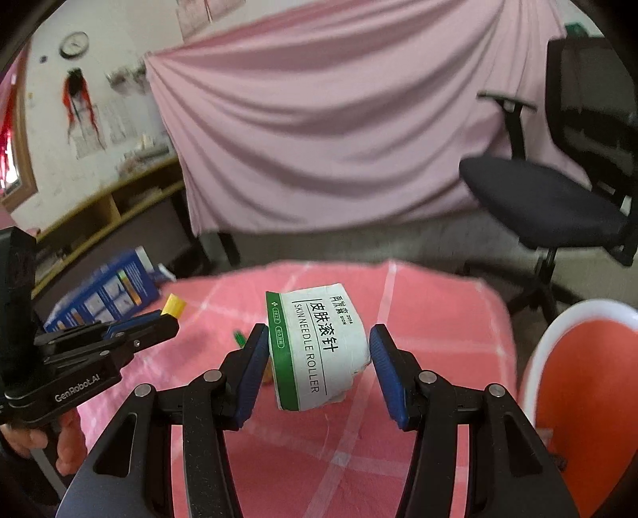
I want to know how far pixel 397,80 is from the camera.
about 623 mm
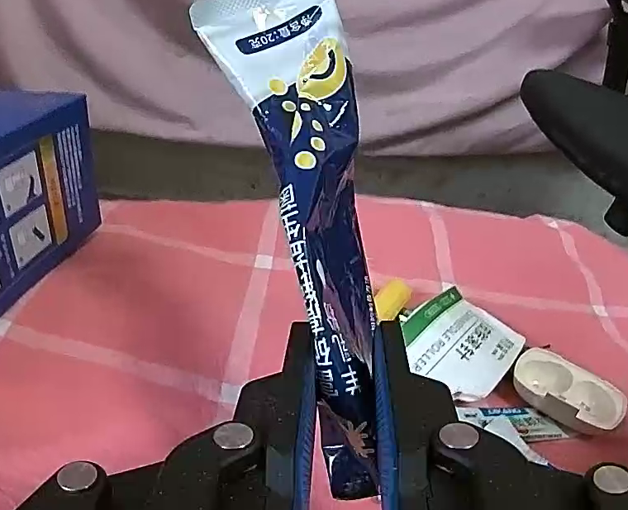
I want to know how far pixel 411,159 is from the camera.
about 1157 mm
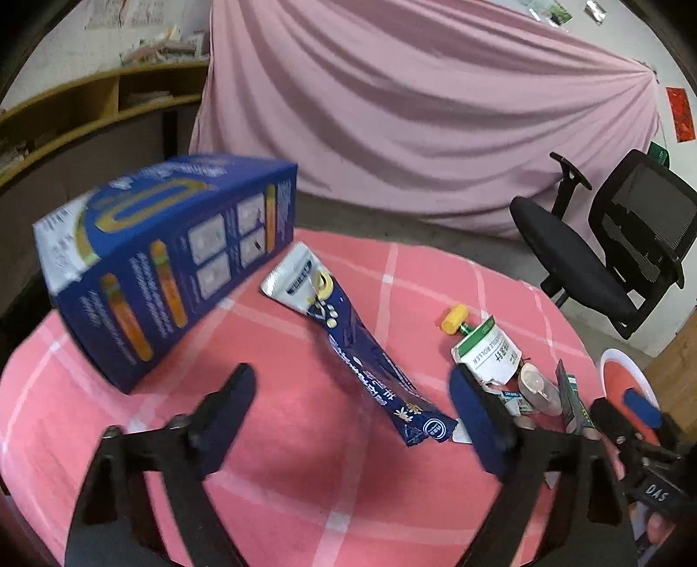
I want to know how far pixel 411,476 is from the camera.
about 113 mm
